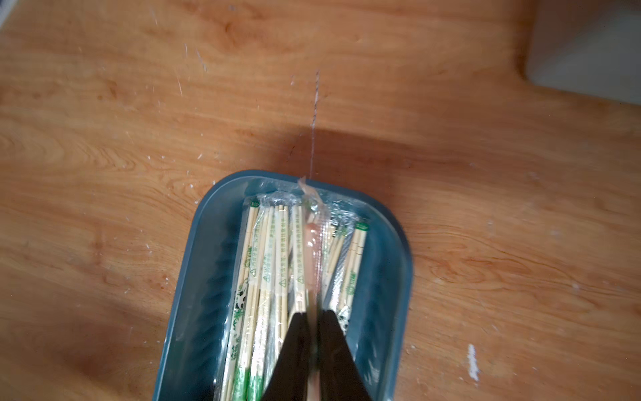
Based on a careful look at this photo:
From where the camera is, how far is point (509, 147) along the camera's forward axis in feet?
0.66

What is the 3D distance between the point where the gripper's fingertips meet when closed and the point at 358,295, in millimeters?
127

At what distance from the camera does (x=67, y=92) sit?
28.7 centimetres

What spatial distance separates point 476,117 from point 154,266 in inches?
14.30

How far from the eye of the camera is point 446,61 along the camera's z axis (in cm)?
21.6

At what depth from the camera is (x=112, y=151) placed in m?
0.27

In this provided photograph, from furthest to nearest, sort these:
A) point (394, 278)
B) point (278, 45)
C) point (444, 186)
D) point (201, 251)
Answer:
point (278, 45) > point (444, 186) > point (201, 251) > point (394, 278)

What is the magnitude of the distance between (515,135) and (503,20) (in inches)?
4.08

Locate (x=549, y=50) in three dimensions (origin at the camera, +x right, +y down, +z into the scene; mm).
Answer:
(177, -101, 168)

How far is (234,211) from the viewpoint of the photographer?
21.3 centimetres

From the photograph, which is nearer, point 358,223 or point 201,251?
point 201,251

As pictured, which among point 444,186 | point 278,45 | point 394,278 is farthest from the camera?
point 278,45

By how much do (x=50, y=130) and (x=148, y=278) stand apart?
0.23 metres

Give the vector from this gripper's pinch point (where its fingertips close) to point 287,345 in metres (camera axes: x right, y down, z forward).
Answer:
(-0.009, -0.005, -0.021)

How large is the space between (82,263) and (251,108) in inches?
10.46

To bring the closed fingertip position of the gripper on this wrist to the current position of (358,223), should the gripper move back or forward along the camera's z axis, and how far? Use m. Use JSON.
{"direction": "forward", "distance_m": 0.114}

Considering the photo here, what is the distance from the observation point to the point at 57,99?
289 mm

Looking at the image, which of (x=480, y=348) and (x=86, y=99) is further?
(x=86, y=99)

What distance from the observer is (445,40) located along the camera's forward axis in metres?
0.22

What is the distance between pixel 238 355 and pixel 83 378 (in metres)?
0.20

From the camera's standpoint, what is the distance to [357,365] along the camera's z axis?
0.20 m

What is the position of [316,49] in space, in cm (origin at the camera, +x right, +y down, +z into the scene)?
(0.3, -14.5, 23.9)

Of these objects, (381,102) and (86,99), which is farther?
(86,99)

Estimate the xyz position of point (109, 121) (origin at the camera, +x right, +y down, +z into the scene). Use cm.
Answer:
(-25.1, -8.5, 27.5)

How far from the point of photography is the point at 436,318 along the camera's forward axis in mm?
203

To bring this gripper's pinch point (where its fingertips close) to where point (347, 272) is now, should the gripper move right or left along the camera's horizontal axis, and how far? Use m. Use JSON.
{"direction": "right", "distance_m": 0.030}

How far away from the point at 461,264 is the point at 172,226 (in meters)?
0.30
